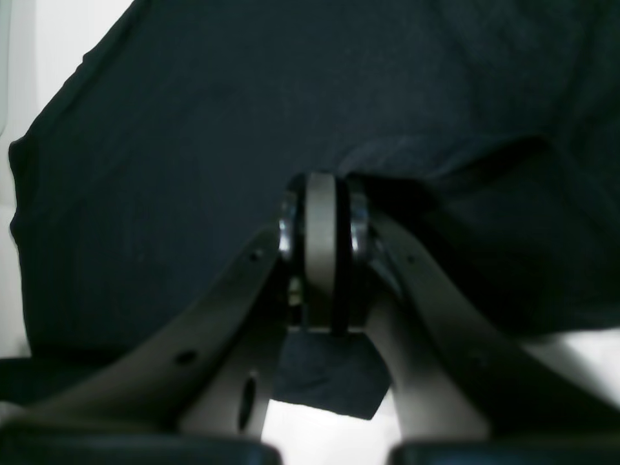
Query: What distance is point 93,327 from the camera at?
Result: Along the camera's viewing axis, point 93,327 is 396 mm out.
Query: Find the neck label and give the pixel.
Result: There isn't a neck label in this view.
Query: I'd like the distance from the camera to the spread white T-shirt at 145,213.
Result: I can't tell, because I don't see any spread white T-shirt.
